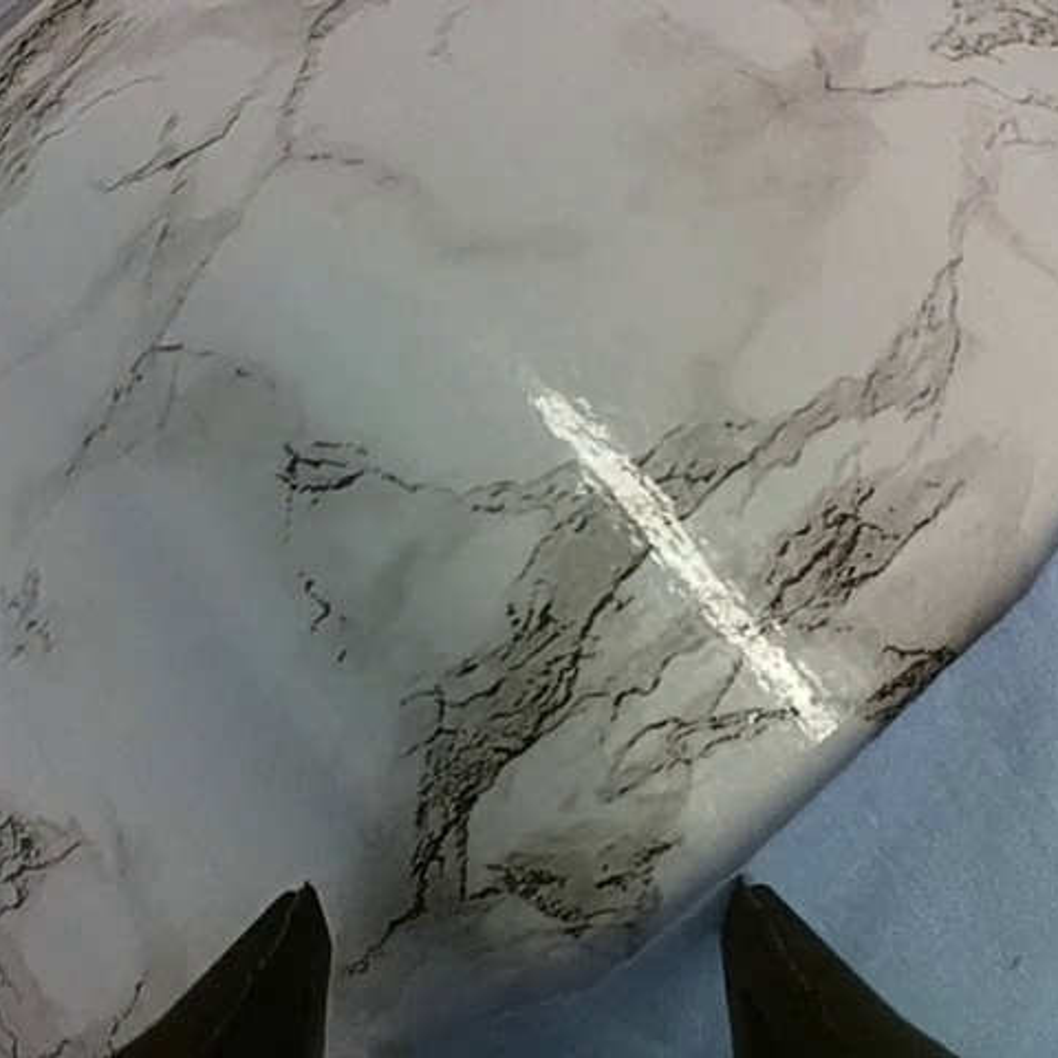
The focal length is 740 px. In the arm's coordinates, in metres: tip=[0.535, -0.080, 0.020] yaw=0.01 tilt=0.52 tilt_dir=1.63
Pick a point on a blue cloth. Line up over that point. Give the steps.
Blue cloth: pixel (1001, 860)
Where the gripper would land: (528, 900)
Gap right in the image ≈ 0.081 m
Gap up in the image ≈ -0.002 m
Image right, in the arm's axes = (cos(yaw), sin(yaw)) = (cos(0.01), sin(0.01)) = (1.000, 0.010)
Image up, in the arm's axes = (-sin(yaw), cos(yaw)) = (-0.010, 1.000)
Move = gap right * image right + gap up * image up = 0.081 * (1.000, 0.010) + (-0.002) * (-0.010, 1.000) = (0.081, -0.001) m
Goal = tip + move = (0.535, -0.080) + (0.081, -0.001) = (0.616, -0.081) m
Distance to move = sqrt(0.081^2 + (-0.001)^2) = 0.081 m
Lined up to begin with (within 0.02 m)? 0.081 >= 0.02, so no
